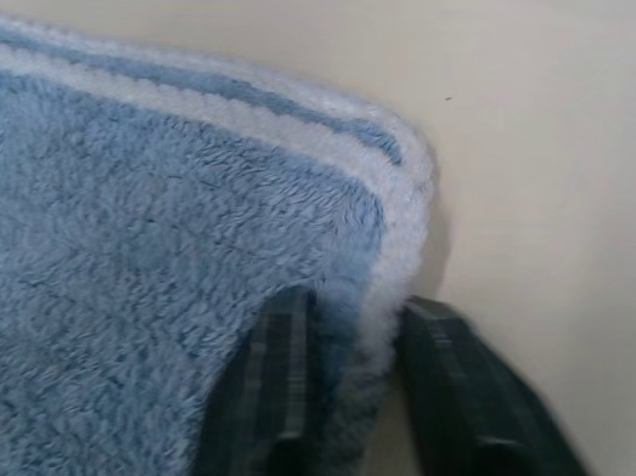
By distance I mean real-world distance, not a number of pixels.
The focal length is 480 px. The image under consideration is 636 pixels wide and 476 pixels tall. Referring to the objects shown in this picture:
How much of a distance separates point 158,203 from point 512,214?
0.08 m

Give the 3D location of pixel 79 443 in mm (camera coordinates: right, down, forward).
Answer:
(-45, 39, 87)

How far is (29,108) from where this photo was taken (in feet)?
0.41

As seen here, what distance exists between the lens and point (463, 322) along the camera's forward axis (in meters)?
0.08

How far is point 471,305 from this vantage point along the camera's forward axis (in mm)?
103

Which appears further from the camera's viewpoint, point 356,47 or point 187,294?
point 356,47

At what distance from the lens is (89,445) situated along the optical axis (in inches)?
3.43

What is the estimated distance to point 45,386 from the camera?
93mm

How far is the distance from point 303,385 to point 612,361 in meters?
0.07

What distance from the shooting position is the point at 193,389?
0.295ft

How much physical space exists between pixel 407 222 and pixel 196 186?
0.158 ft

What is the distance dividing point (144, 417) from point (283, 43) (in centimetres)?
10.6

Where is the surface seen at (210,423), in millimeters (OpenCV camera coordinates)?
(-14, 25, 63)

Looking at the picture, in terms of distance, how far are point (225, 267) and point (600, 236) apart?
84 mm

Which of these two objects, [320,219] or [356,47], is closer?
[320,219]

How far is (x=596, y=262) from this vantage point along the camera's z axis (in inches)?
4.14

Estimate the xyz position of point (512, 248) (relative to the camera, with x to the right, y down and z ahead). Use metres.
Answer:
(0.044, 0.002, 0.108)

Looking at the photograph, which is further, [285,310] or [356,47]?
[356,47]

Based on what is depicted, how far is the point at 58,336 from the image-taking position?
3.85 inches

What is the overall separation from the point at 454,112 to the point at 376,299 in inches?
2.36

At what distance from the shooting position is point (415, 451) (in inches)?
3.09
